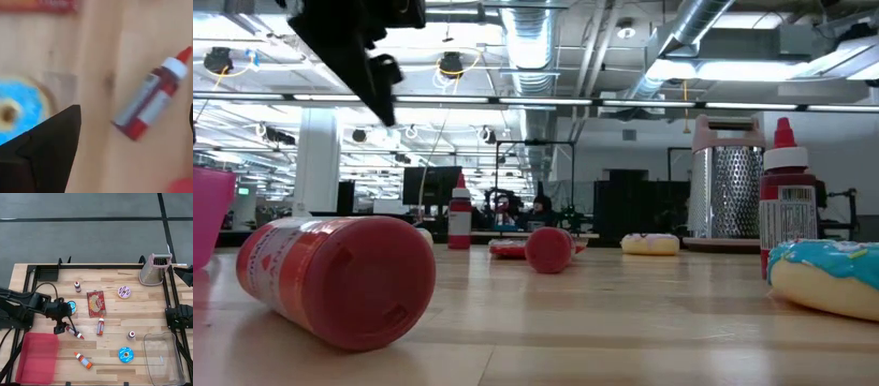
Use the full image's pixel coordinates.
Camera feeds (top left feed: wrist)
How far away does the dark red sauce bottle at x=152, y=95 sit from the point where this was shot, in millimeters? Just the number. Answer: 217
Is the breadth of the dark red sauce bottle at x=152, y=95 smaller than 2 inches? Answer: Yep
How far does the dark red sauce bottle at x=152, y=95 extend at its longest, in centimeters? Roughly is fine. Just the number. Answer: 12
